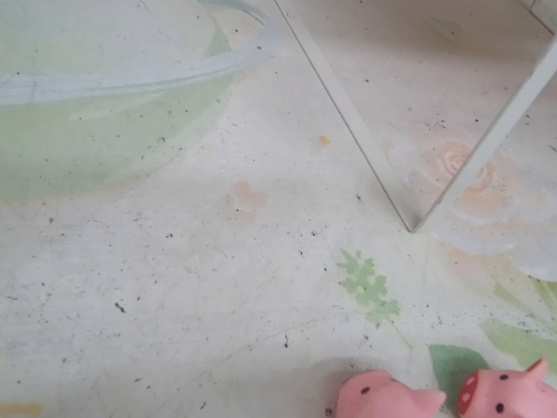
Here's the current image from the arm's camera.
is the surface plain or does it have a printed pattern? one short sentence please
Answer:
it has a printed pattern of flowers and leaves.
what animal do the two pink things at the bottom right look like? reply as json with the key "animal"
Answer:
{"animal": "pig"}
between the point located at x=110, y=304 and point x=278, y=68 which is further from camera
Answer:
Of the point located at x=110, y=304 and point x=278, y=68, the more remote from the camera is point x=278, y=68.
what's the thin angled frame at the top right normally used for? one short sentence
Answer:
a frame like that is normally used as a leg or stand to hold something up.
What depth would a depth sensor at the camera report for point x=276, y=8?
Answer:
Relative to the camera, point x=276, y=8 sits at a depth of 11.8in.
